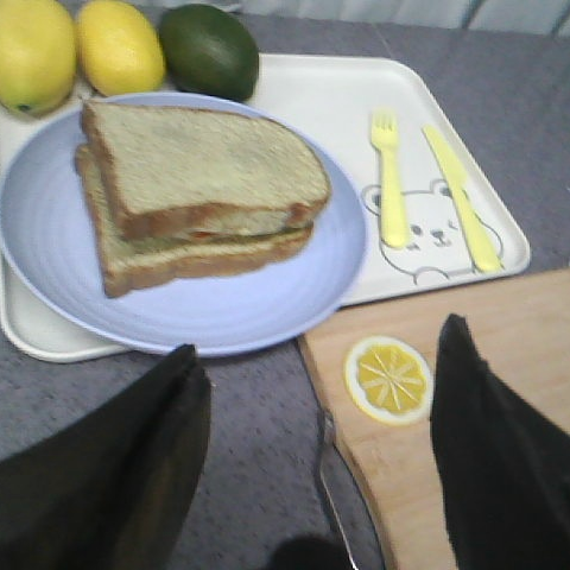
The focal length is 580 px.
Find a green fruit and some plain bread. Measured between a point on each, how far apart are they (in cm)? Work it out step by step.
Green fruit: pixel (210, 48), depth ≈ 43.4 cm
Plain bread: pixel (198, 165), depth ≈ 34.0 cm
Gap across the image ≈ 10.3 cm
Depth gap = 43.4 - 34.0 = 9.4 cm
Total distance = sqrt(gap across the image^2 + depth gap^2) = sqrt(10.3^2 + 9.4^2) = 13.9 cm
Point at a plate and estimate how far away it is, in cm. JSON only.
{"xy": [61, 236], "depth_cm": 35.5}
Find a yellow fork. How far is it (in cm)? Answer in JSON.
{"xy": [387, 178], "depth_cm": 47.6}
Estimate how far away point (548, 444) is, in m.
0.08
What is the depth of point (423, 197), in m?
0.49
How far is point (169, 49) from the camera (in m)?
0.44
